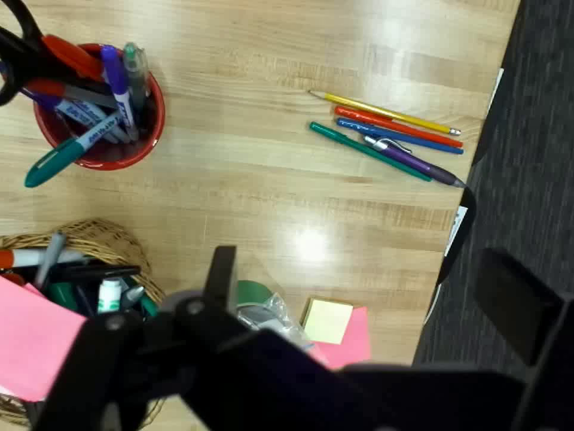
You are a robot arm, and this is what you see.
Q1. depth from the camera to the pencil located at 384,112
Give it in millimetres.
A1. 448 millimetres.

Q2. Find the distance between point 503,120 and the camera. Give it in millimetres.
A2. 1627 millimetres.

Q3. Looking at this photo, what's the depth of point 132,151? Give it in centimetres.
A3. 39.1 centimetres.

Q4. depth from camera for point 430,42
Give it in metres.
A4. 0.440 metres.

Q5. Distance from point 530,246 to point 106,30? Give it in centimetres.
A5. 189.6 centimetres.

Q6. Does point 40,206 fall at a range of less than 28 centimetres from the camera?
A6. No.

